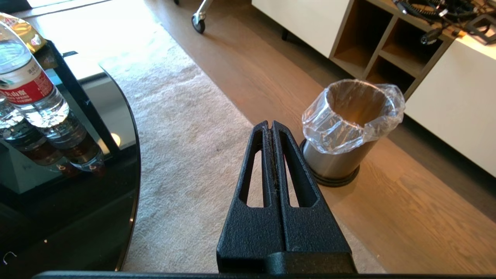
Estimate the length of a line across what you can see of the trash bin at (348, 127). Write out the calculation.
Actual size ~ 21.6 cm
Opposite edges: (315, 100), (372, 146)
Size in the image = sqrt((372 - 315)**2 + (146 - 100)**2) = 73 px
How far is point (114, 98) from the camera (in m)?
0.487
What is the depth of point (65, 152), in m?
0.414
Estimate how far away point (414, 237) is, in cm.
80.3
